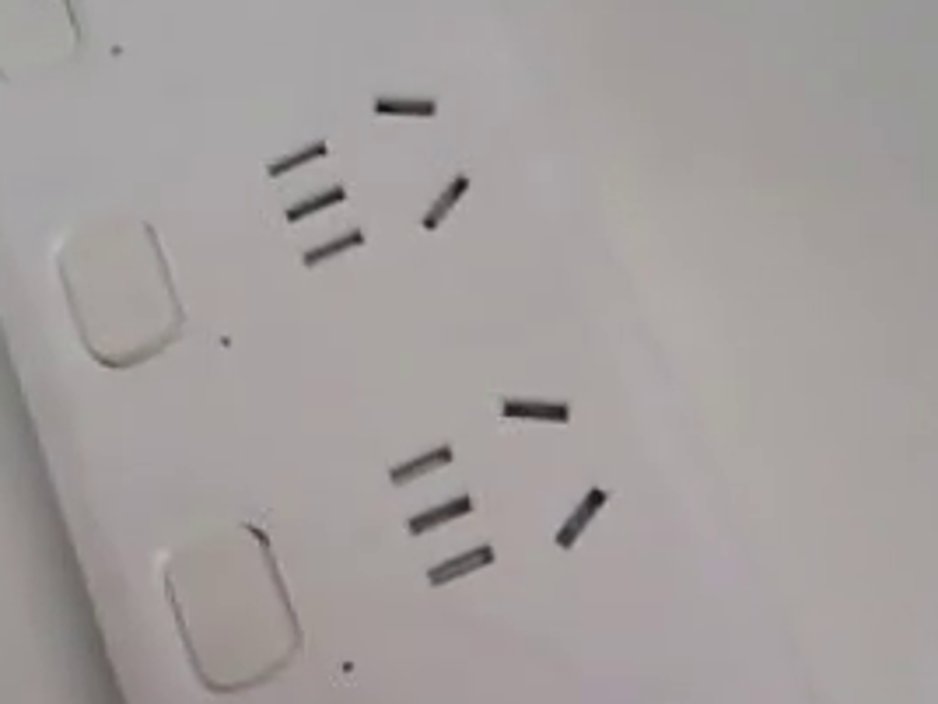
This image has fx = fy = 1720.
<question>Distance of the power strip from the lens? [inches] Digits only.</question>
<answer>7.6</answer>
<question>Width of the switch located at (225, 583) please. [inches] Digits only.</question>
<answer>0.5</answer>
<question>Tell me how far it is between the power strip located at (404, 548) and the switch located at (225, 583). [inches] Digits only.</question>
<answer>0.8</answer>
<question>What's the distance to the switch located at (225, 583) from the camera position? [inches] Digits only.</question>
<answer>7.7</answer>
